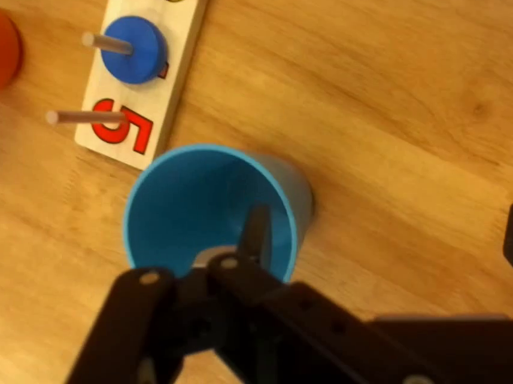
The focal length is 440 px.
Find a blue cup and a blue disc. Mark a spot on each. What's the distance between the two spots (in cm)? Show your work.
Blue cup: pixel (201, 185), depth: about 23.7 cm
Blue disc: pixel (137, 67), depth: about 25.1 cm
Gap across the image: about 7.8 cm
Depth gap = 25.1 - 23.7 = 1.4 cm
Distance = sqrt(gap across the image^2 + depth gap^2) = sqrt(7.8^2 + 1.4^2) = 7.9 cm
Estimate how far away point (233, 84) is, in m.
0.260
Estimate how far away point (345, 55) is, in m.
0.245
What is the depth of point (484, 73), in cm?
23.1
